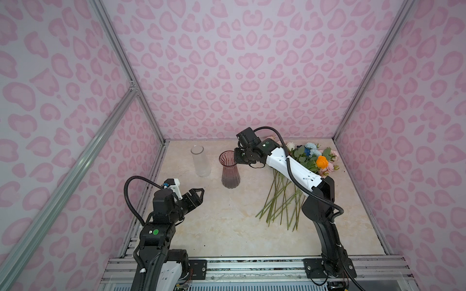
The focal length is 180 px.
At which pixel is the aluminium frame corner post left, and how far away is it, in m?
(118, 50), 0.807 m
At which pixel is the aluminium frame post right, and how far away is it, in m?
(351, 110), 1.066 m
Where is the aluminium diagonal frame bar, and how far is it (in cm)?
(58, 194), 54.1 cm
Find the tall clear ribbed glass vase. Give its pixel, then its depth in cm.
(197, 149), 92.1 cm
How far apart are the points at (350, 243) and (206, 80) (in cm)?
105.0
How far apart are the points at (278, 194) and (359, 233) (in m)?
0.40
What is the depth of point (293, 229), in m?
0.85
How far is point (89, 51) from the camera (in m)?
0.69
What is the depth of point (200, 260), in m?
0.77
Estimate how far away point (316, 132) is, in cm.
123.8
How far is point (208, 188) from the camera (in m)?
1.00
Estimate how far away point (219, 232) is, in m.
0.85
